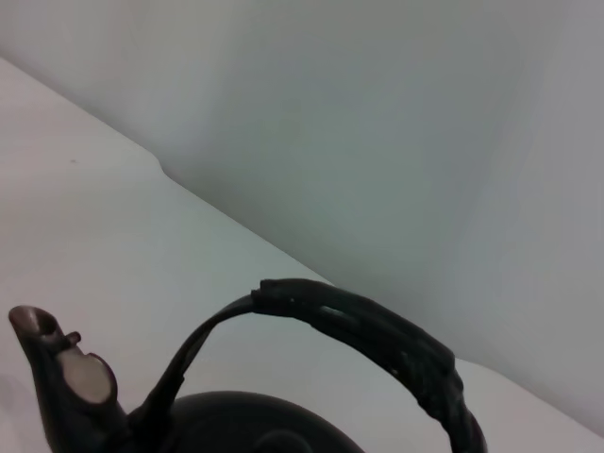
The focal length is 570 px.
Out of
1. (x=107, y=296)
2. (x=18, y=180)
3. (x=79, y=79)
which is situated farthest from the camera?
(x=79, y=79)

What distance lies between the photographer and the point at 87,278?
0.396m

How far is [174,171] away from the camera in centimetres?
62.2

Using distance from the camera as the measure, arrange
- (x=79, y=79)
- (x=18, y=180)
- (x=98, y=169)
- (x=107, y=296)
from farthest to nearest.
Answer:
(x=79, y=79), (x=98, y=169), (x=18, y=180), (x=107, y=296)

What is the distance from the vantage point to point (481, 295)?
1.539ft

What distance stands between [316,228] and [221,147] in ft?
0.442

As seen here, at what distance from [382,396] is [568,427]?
15.2 cm

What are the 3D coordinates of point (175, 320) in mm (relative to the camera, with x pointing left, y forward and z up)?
(90, 385, -62)

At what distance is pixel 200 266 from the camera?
45.5cm

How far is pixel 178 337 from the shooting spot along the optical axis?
1.216 ft

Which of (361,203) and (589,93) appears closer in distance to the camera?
(589,93)

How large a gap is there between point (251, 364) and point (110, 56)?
1.421 feet

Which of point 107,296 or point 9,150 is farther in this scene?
point 9,150

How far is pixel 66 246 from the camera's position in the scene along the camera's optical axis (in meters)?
0.421

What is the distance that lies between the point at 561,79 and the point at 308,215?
0.242m

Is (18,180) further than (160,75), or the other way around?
(160,75)

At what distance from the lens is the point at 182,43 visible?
58.5cm

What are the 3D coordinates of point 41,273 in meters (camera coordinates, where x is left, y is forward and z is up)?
(0.178, 0.386, -0.030)

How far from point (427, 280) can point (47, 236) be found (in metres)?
0.305

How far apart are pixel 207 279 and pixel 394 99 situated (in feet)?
0.696

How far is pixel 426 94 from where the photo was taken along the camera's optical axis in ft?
1.512

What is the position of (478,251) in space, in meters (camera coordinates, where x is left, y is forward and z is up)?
(-0.137, 0.463, -0.019)

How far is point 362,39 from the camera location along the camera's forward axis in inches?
18.93
